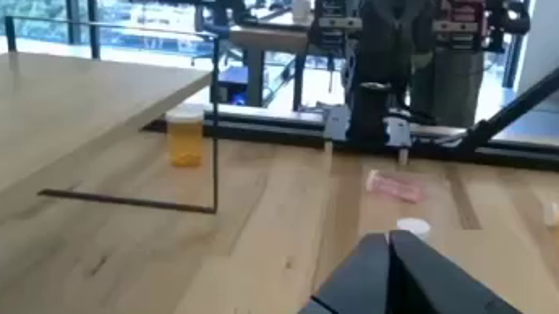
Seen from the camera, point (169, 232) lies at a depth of 51.0cm.
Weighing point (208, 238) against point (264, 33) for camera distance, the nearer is point (208, 238).
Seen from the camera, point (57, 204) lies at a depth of 55.7cm.
